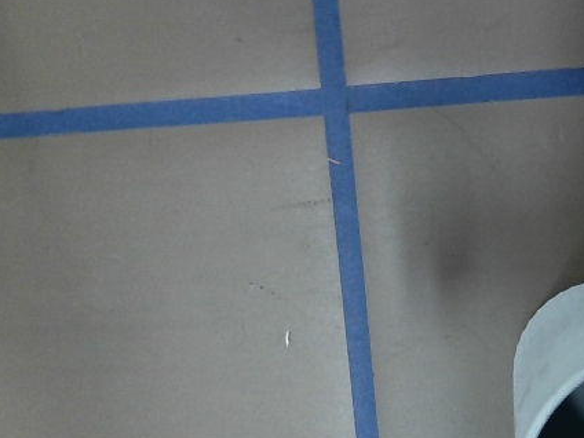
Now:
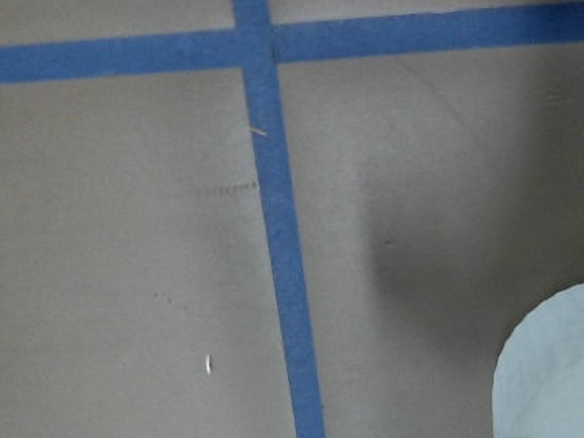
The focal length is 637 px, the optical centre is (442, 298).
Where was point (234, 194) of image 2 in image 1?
[314, 207]
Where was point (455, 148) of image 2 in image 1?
[477, 173]
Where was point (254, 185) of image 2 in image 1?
[329, 200]
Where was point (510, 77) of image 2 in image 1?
[517, 122]
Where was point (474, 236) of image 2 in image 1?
[491, 239]
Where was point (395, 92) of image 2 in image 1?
[434, 133]
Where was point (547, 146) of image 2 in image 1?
[545, 172]
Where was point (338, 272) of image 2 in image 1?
[388, 266]
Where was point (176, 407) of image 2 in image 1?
[260, 373]
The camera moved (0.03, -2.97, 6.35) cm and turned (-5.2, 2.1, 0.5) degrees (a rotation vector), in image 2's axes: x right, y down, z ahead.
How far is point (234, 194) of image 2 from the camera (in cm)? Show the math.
Match in image 1: (314, 207)
Lens distortion: small
With the camera's turn undone = (314, 207) rotated by (5.2, -2.1, -0.5) degrees = (286, 147)
Parallax in x = 286 − 234 = 52 px
Pixels from centre = 286 − 442 = -156 px
Depth = (focal length × move right − pixels from centre × move ahead) / parallax = (637 × 0.03 − (-156) × 6.35) / 52 = (19.11 − (-990.6)) / 52 = 1009.71 / 52 = 19.4 cm
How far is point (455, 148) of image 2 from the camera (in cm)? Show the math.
Match in image 1: (477, 173)
Lens distortion: small
With the camera's turn undone = (477, 173) rotated by (5.2, -2.1, -0.5) degrees = (453, 112)
Parallax in y = 112 − 148 = -36 px
Pixels from centre = 112 − 298 = -186 px
Depth = (focal length × move down − pixels from centre × move ahead) / parallax = (637 × (-2.97) − (-186) × 6.35) / (-36) = (-1891.89 − (-1181.1)) / (-36) = -710.79 / (-36) = 19.7 cm
